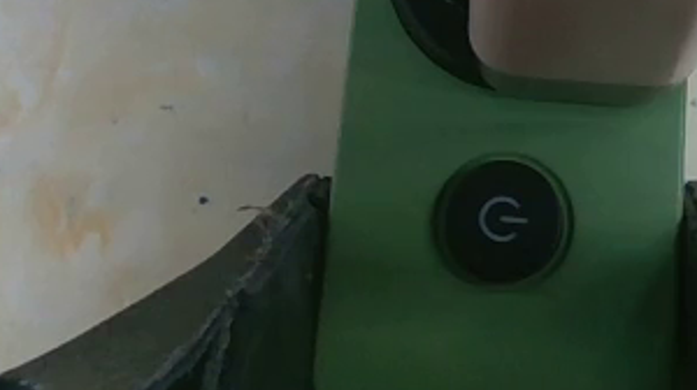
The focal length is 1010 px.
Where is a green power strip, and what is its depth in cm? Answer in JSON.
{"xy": [482, 379], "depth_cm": 12.2}
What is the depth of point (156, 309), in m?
0.096
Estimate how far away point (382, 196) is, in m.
0.127
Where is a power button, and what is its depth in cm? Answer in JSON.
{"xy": [503, 203], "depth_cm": 12.5}
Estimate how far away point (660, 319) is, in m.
0.124
